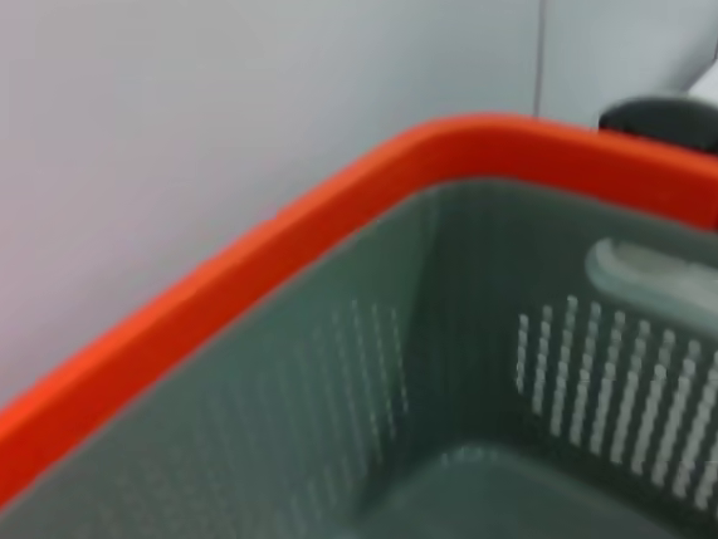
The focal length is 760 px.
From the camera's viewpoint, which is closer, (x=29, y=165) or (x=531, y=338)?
(x=29, y=165)

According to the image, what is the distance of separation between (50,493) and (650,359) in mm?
235

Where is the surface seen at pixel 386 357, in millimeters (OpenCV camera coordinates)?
(13, 40, 346)

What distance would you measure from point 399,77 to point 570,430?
18.8 cm

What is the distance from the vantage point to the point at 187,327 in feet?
0.821

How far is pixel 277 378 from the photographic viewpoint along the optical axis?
295 millimetres

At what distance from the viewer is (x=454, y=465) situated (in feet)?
1.328

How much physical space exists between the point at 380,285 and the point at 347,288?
0.067 ft

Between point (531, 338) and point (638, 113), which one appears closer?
point (531, 338)

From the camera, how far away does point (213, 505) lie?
0.295m

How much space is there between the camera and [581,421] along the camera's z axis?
1.202 feet

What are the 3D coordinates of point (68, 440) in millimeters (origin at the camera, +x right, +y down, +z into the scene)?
(-87, 52, 230)

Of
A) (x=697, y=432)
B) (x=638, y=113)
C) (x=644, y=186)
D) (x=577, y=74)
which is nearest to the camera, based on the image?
(x=644, y=186)

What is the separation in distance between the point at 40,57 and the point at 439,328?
0.208 m

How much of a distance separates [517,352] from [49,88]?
0.766 ft

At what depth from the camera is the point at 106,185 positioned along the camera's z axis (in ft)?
0.835

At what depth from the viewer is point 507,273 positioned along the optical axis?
336 millimetres

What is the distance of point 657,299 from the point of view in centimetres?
31.1

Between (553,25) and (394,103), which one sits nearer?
(394,103)

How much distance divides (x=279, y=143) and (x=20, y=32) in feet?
0.370

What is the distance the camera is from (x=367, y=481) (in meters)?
0.378

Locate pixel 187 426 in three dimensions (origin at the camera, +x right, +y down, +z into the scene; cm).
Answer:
(-6.0, 5.5, 26.7)

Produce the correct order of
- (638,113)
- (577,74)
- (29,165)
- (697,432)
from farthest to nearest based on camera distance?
(577,74) → (638,113) → (697,432) → (29,165)
